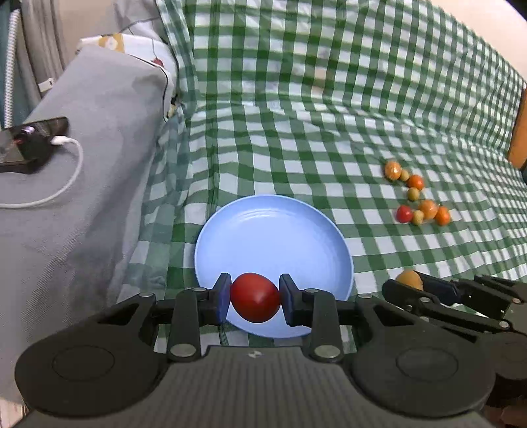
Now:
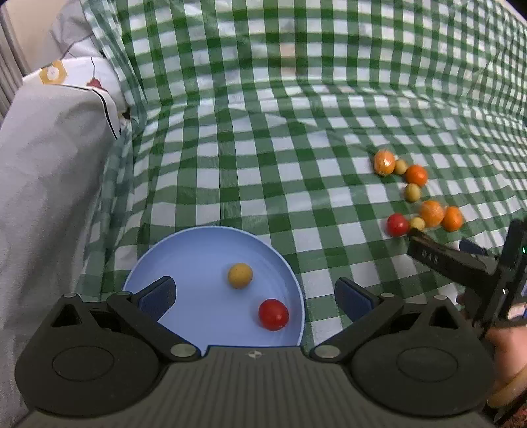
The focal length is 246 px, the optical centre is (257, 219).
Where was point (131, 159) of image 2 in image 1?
[186, 137]
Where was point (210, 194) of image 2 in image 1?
[264, 174]
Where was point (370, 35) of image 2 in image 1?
[385, 70]
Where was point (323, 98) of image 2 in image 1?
[345, 116]
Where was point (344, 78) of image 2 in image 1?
[360, 103]
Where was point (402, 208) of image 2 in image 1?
[406, 205]
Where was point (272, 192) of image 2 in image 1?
[312, 180]
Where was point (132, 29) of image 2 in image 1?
[197, 24]
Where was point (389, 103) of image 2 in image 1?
[394, 128]
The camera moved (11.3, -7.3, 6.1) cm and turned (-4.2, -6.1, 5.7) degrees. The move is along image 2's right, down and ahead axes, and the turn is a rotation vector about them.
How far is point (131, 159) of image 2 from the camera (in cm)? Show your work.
Same point in image 1: (186, 137)
Lens distortion: too large to triangulate
Depth ≈ 37.8 cm
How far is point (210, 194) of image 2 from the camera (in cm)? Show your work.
Same point in image 1: (264, 174)
Lens distortion: small
Corrected for the turn = (264, 174) rotated by (4.2, 6.1, -5.7) degrees = (285, 153)
Parallax in x = 285 - 210 = 75 px
Pixels from centre = 285 - 257 = 28 px
Depth = (focal length * move right - pixels from centre * move ahead) / parallax = (246 * 11.3 - 28 * 6.1) / 75 = (2779.8 - 170.8) / 75 = 2609 / 75 = 34.8 cm
